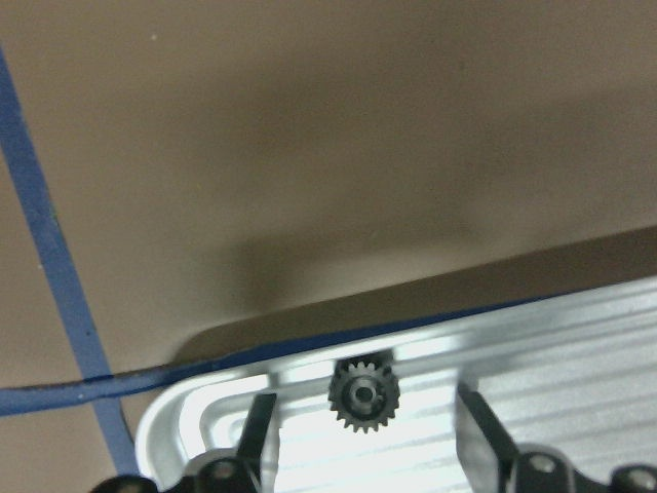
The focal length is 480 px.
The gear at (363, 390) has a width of 0.8 inches.
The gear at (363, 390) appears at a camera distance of 5.7 inches.
